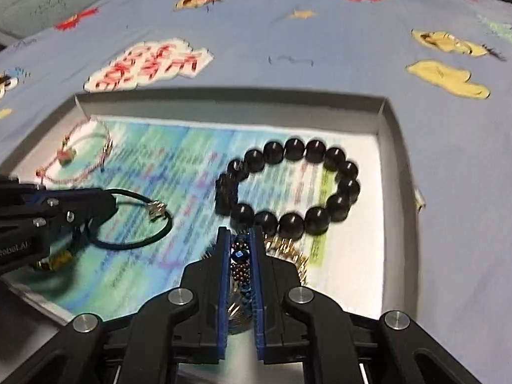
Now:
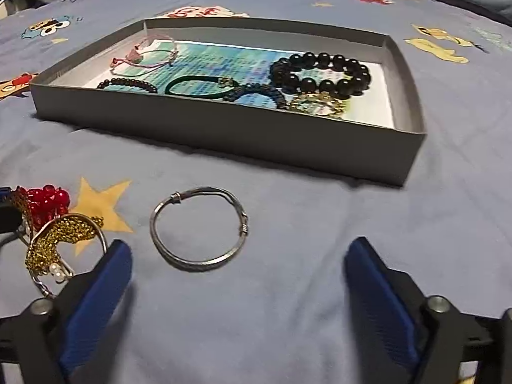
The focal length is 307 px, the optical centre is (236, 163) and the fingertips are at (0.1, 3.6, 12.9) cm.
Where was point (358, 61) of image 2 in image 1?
[343, 149]
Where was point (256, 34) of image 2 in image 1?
[204, 109]
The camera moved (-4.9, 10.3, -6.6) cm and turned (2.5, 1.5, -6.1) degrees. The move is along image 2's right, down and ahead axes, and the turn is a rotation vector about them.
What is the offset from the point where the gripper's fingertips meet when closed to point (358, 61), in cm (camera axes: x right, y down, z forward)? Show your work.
Same point in image 1: (343, 149)
Lens distortion: too large to triangulate
Estimated depth: about 26.1 cm
Right of the camera: about 11.4 cm
Down from the camera: about -9.6 cm
Offset = (right, down, depth) - fingertips = (11.4, -9.6, 26.1) - (0.1, 3.6, 12.9) = (11.3, -13.2, 13.2) cm
Is that point where the fingertips would close? no
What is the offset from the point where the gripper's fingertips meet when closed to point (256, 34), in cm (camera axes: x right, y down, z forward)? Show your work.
Same point in image 1: (204, 109)
Lens distortion: too large to triangulate
Estimated depth: about 31.5 cm
Right of the camera: about 2.2 cm
Down from the camera: about -14.1 cm
Offset = (right, down, depth) - fingertips = (2.2, -14.1, 31.5) - (0.1, 3.6, 12.9) = (2.1, -17.7, 18.6) cm
Is that point where the fingertips would close? no
